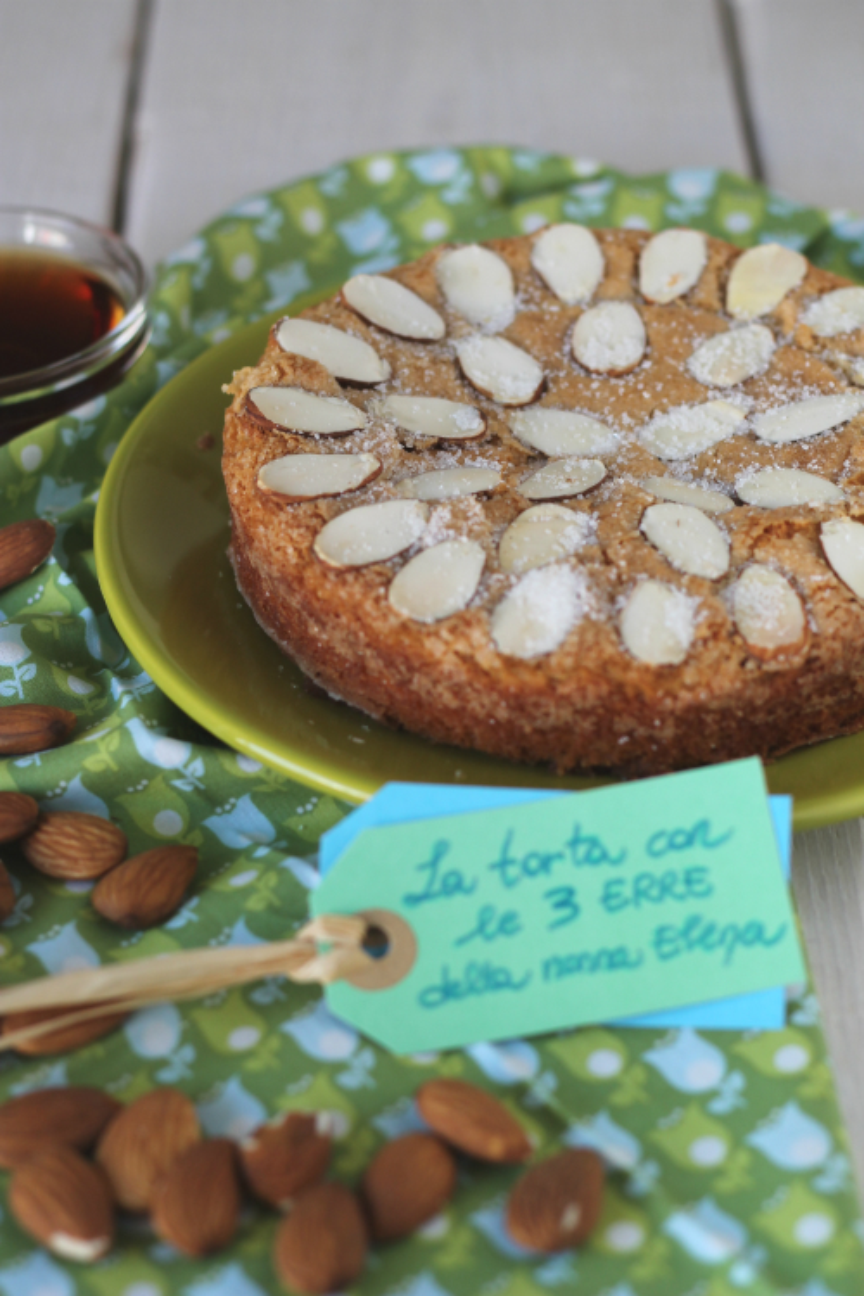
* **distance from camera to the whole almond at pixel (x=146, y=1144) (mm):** 289
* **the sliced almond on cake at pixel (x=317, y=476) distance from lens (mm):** 361
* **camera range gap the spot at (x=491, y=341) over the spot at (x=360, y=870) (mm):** 93
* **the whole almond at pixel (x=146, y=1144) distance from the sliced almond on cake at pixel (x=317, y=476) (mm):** 134
